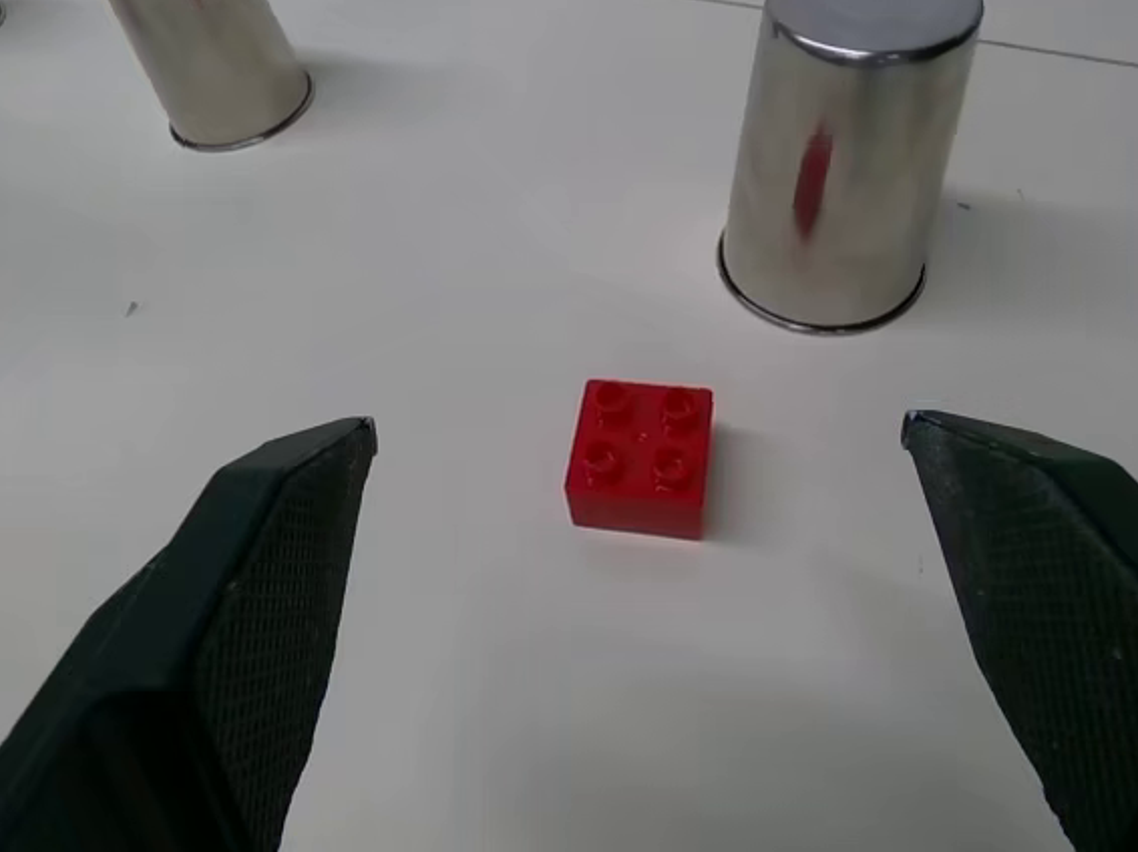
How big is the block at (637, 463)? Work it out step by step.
Physical size ≈ 3.4 cm
Opposite edges: (632, 530), (645, 382)
Size in pixels = √((645 - 632)² + (530 - 382)²) = 149 px
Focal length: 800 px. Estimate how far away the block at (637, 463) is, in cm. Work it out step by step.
Depth = focal length × physical size / size in pixels = 800 × 3.4 / 149 = 18.3 cm
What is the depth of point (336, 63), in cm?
31.5
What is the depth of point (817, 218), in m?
0.19
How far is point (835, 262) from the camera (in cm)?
20.1
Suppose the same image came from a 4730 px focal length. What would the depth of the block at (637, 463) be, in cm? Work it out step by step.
Depth = focal length × physical size / size in pixels = 4730 × 3.4 / 149 = 107.9 cm
